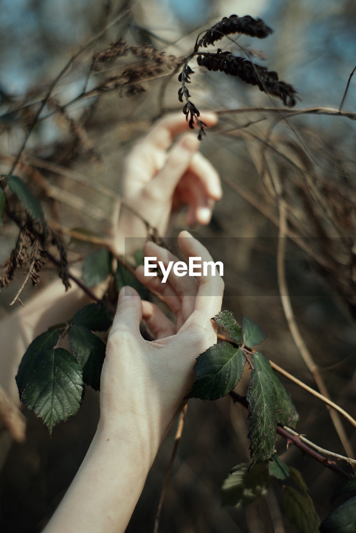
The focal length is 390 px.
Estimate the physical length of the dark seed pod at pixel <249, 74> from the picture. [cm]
It measures roughly 7.0 centimeters.
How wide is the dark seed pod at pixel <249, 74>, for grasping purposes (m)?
0.013 meters, roughly.
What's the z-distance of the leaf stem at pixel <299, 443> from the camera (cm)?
It's about 30.1 centimeters away.
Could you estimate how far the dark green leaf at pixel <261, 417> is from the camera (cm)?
Maybe 27.1 centimeters.
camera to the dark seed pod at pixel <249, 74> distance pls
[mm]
Depth: 259 millimeters.
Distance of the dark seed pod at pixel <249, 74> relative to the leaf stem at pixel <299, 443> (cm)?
Roughly 27.1 centimeters.
